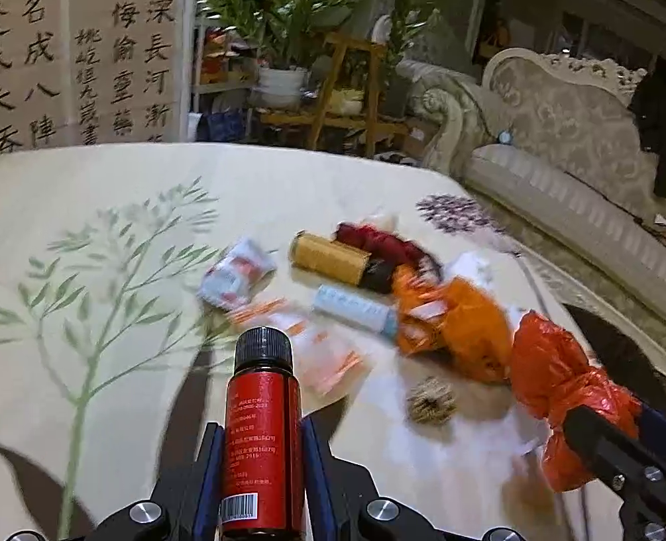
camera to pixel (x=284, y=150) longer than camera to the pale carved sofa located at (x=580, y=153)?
No.
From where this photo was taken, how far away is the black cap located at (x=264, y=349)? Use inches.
4.8 in.
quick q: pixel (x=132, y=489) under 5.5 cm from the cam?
No.
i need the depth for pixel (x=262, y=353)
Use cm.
12.1 cm.
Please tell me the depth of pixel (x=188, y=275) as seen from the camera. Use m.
0.253 m.
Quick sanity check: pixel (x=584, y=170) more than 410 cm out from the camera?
No.
